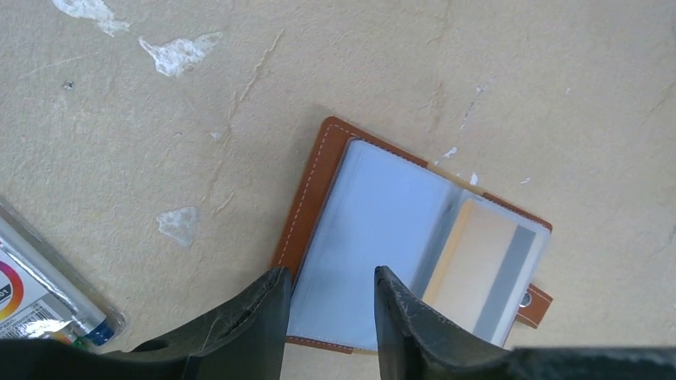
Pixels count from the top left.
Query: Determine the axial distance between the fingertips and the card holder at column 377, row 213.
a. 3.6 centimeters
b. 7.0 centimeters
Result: a
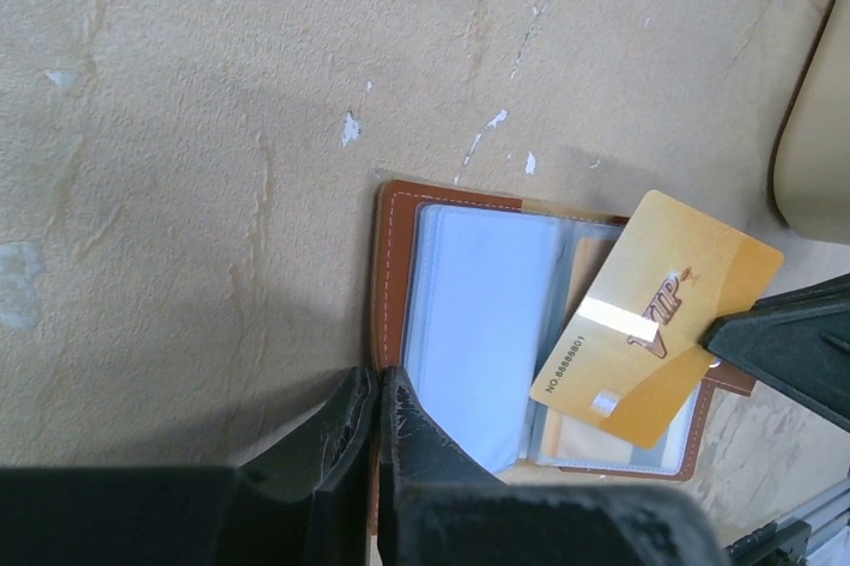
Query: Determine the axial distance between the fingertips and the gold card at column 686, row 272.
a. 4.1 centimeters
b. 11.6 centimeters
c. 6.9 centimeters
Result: a
